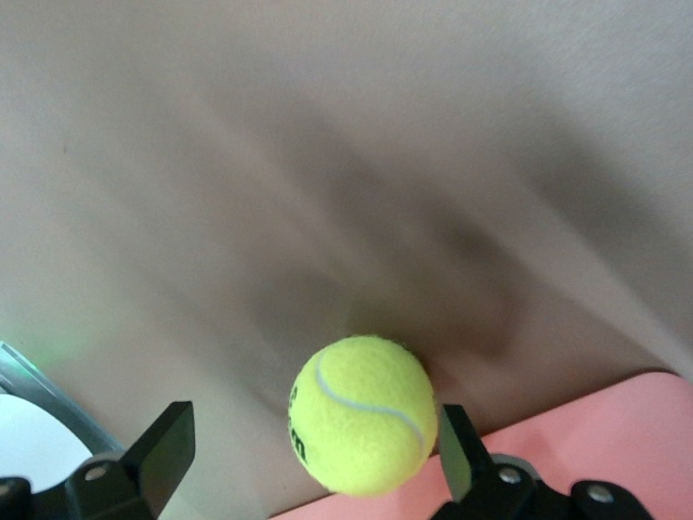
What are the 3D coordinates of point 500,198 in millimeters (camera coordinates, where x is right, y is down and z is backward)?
(58, -24, -161)

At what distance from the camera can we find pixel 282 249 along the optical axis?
206mm

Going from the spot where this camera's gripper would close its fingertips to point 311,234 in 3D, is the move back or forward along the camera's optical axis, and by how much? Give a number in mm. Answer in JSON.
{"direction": "forward", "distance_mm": 33}

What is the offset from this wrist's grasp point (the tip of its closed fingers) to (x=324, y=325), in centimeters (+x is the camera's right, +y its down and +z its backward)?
(-0.2, -2.7, -5.3)

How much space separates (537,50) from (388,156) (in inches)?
2.47

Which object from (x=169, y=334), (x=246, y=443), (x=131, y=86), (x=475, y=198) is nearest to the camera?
(x=475, y=198)

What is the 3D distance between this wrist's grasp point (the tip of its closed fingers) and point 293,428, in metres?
0.02

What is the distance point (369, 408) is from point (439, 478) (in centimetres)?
7.7

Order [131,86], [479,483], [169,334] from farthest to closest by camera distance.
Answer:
[169,334], [131,86], [479,483]

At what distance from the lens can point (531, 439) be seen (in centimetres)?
17.7

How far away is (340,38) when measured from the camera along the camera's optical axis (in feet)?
0.51

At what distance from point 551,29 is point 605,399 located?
137 millimetres

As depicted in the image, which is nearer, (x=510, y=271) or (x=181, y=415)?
(x=181, y=415)

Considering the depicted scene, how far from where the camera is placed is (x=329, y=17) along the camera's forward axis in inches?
6.08

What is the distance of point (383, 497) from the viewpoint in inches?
8.67

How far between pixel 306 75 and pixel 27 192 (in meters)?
0.20

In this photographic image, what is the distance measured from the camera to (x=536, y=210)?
0.16 metres

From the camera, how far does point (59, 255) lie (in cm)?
26.5

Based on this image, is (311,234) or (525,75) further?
(311,234)

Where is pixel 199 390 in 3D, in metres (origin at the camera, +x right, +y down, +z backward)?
(-0.099, 0.085, -0.275)

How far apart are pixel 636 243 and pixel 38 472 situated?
42.1cm

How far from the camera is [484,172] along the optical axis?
159 mm

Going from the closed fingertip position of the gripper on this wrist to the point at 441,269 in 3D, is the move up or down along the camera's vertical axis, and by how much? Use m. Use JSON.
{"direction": "up", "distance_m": 0.056}

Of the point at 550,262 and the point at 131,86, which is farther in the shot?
the point at 131,86

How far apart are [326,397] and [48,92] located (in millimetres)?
208

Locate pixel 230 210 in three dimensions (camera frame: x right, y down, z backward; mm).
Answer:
(-59, -25, -206)

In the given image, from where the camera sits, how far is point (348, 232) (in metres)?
0.19
